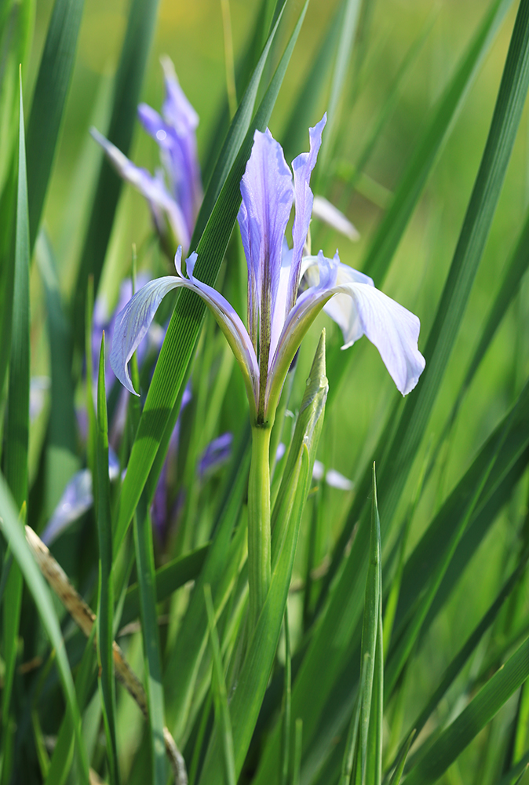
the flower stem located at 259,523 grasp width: 0.4 cm
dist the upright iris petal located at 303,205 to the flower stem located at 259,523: 6.8 cm
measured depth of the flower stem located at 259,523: 17.5 cm
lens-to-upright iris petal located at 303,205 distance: 17.1 cm
